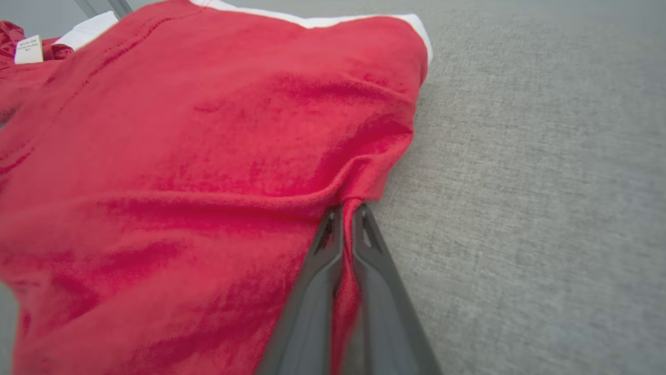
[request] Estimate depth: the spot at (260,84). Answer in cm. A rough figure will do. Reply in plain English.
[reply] The distance from the camera to the spot at (260,84) is 11cm.
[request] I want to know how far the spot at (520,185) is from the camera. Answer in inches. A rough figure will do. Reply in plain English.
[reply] Measured from the camera, the spot at (520,185) is 4in away.
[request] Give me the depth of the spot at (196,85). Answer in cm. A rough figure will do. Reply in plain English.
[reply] From where the picture was taken, the spot at (196,85) is about 11cm away.
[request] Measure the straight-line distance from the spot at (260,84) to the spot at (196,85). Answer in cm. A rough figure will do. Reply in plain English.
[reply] The actual distance between the spot at (260,84) and the spot at (196,85) is close to 3cm.
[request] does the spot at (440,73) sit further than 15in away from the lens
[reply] no
